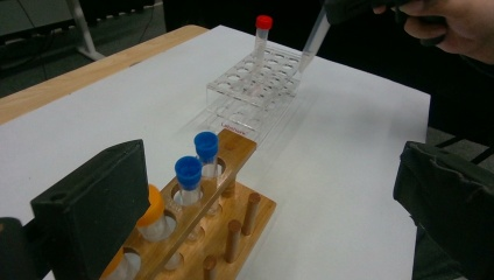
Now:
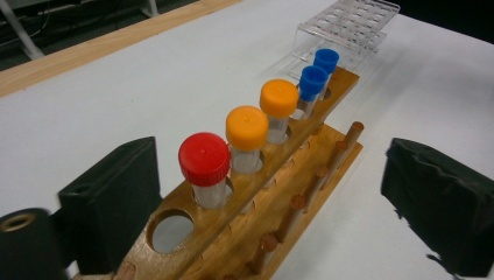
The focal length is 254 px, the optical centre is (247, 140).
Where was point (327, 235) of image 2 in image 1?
out of view
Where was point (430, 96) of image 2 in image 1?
[342, 137]
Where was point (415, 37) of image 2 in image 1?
[329, 78]
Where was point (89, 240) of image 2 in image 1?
on the gripper
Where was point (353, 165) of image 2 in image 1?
[270, 223]
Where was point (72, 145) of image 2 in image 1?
out of view
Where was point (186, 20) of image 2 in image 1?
[107, 73]
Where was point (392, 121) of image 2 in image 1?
[307, 169]
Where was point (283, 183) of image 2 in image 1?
[192, 261]
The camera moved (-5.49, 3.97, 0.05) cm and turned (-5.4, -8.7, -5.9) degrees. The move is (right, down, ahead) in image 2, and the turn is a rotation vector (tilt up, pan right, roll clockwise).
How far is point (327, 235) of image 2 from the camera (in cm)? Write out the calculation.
In image 1: out of view, so can't triangulate
Estimated depth ≈ 21.5 cm
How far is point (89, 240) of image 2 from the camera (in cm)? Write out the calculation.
In image 1: it moves with the camera, so can't triangulate
Estimated depth ≈ 6.2 cm
